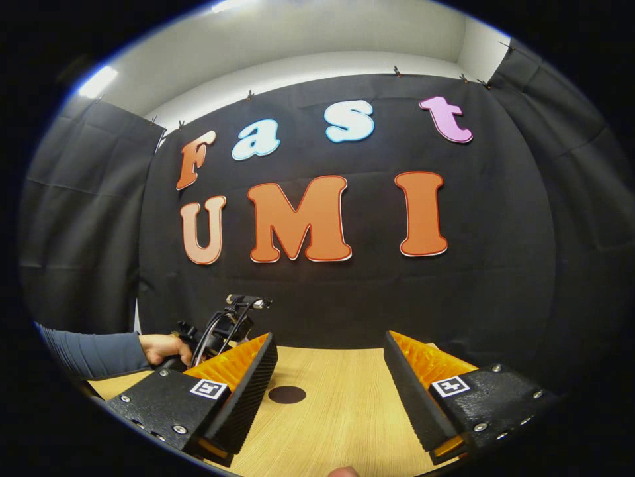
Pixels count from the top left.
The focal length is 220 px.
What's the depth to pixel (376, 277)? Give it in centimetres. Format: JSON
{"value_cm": 63.3}

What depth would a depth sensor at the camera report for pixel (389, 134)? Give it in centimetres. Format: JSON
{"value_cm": 63.5}

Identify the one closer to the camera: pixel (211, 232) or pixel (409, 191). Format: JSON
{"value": "pixel (409, 191)"}

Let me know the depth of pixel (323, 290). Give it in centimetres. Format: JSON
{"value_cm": 67.7}

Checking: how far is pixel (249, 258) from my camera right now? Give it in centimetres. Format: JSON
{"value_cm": 74.2}

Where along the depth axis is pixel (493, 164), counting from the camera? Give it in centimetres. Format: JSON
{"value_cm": 52.7}

